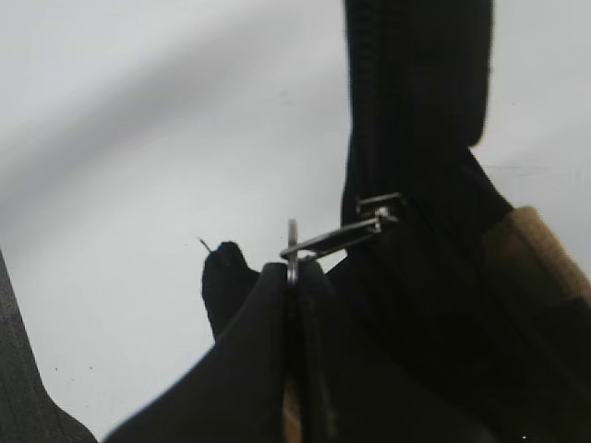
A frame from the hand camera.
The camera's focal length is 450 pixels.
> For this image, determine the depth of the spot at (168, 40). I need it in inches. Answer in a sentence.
In this image, the depth of the spot at (168, 40) is roughly 16 in.
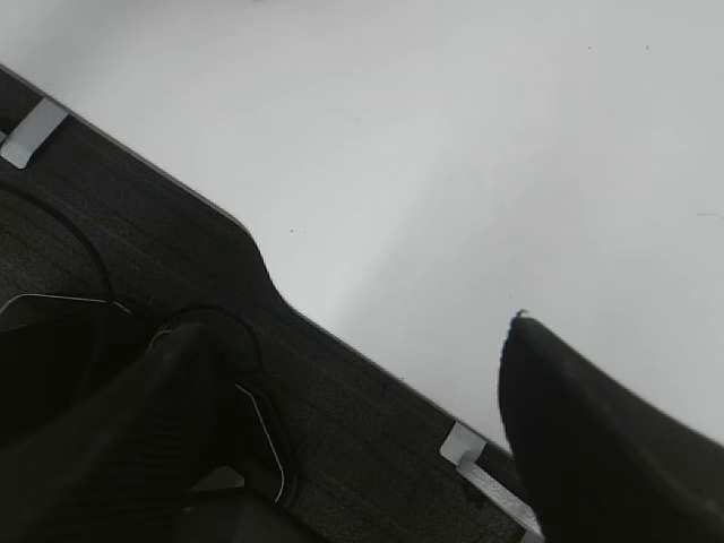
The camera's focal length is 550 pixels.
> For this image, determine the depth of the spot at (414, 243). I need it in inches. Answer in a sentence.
In this image, the depth of the spot at (414, 243) is roughly 12 in.
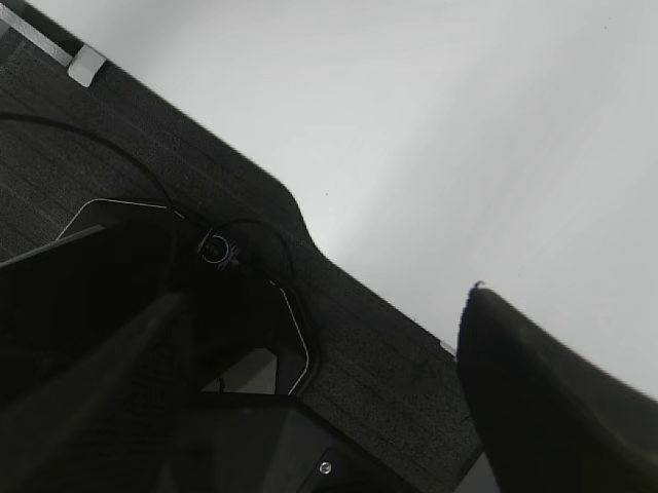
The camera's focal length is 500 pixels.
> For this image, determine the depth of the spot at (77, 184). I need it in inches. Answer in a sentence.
In this image, the depth of the spot at (77, 184) is roughly 45 in.
